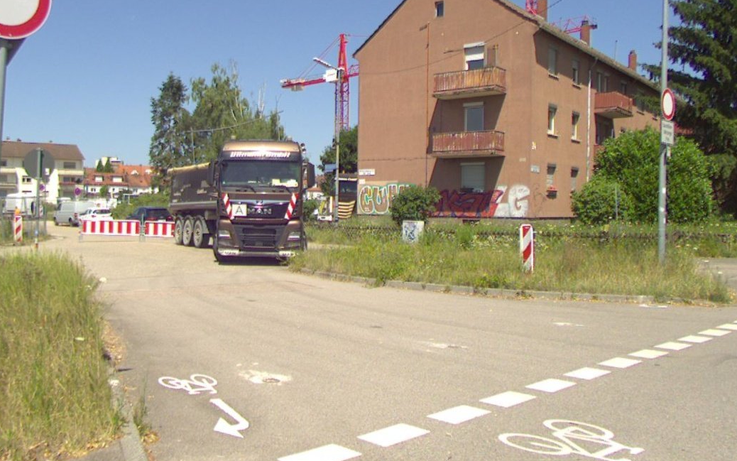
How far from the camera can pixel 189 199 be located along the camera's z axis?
84.6 ft

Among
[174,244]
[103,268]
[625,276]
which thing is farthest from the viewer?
[174,244]

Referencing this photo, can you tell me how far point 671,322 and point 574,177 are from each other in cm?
2899

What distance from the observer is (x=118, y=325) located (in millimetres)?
8863

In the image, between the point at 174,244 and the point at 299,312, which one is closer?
the point at 299,312

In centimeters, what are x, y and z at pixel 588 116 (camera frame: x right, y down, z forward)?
(1135, -585, 3975)

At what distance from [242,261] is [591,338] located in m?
12.3

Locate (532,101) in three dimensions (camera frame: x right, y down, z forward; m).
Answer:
(7.17, -5.60, 33.33)

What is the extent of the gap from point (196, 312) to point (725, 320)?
7.61m

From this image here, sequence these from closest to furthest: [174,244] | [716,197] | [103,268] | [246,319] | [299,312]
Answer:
[246,319]
[299,312]
[103,268]
[174,244]
[716,197]

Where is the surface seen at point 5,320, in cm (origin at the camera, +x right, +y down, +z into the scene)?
(-299, 73, 545)

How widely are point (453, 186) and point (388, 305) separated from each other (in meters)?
24.1

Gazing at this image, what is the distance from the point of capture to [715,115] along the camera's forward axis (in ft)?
117

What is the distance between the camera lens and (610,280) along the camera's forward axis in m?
13.2

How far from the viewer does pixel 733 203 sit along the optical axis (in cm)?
3770

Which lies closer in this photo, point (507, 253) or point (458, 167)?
point (507, 253)

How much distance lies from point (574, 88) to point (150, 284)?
29143 millimetres

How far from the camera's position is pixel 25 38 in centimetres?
446

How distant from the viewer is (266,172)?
68.8ft

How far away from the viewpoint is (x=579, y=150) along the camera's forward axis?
3886cm

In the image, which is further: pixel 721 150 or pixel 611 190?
pixel 721 150

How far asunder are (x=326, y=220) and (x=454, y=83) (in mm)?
8911

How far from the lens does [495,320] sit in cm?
1039
